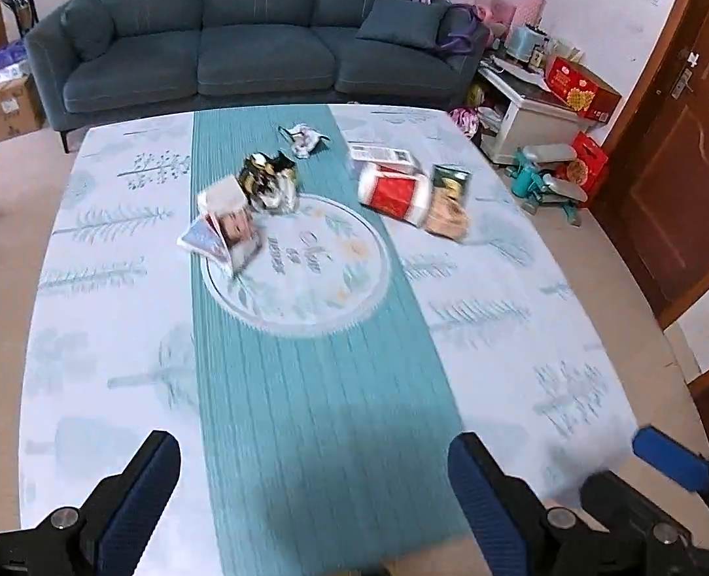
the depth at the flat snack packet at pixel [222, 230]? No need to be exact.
0.37 m
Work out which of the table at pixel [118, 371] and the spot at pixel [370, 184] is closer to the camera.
the table at pixel [118, 371]
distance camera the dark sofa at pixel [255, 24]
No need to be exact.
1.75 m
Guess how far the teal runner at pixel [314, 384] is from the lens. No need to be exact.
0.34 m
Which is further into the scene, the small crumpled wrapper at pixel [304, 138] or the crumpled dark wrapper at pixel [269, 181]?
the small crumpled wrapper
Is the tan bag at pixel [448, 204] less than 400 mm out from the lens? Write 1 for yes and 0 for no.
0
